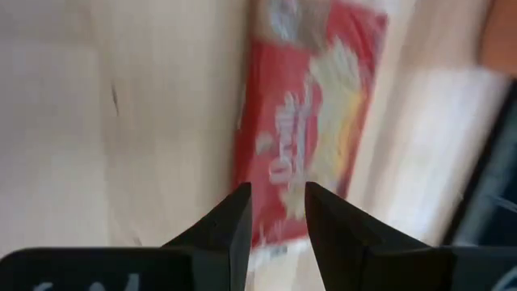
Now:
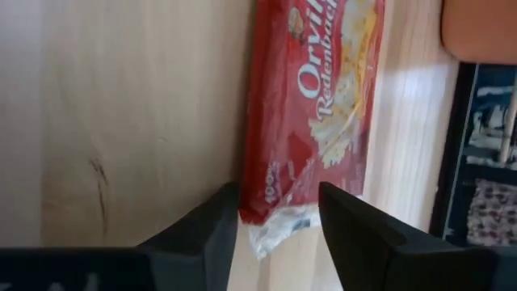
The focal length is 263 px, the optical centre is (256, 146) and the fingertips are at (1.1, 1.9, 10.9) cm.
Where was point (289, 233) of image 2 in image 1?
[269, 256]
